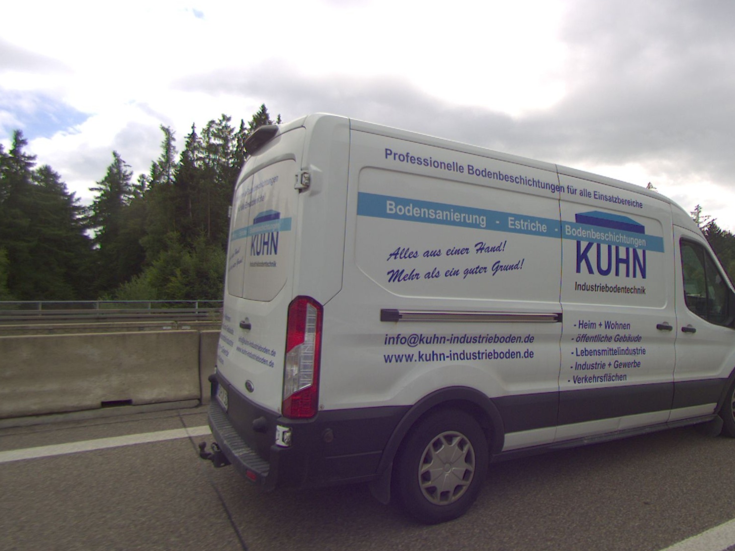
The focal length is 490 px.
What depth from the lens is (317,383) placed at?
263 centimetres

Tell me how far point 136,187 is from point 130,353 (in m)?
0.71

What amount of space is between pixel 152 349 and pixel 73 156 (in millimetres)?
861

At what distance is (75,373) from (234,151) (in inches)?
47.1

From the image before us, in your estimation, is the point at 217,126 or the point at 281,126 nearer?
the point at 217,126

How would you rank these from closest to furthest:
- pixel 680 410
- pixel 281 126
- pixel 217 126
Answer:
pixel 217 126 < pixel 281 126 < pixel 680 410

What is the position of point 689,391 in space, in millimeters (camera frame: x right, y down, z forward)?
(4531, 1575, 6589)

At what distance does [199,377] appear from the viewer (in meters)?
2.36

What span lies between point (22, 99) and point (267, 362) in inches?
59.3

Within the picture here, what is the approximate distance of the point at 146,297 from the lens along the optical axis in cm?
228

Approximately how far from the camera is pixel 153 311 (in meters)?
2.26

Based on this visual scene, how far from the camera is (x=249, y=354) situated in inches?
97.3

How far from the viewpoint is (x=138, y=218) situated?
7.39ft

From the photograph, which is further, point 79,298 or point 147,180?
point 147,180

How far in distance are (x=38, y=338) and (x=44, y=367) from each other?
0.41 ft

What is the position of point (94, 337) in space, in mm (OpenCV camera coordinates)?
(-1154, 254, 2137)

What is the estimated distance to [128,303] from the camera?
224 centimetres

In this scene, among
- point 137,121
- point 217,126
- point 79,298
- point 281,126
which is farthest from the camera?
point 281,126

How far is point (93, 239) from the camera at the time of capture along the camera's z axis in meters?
2.18

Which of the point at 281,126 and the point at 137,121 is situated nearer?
the point at 137,121

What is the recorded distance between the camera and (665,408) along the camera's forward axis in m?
5.73

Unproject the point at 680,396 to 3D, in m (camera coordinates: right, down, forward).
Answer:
(4.16, 1.55, 6.22)

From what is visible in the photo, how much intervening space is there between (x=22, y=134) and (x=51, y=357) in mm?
887
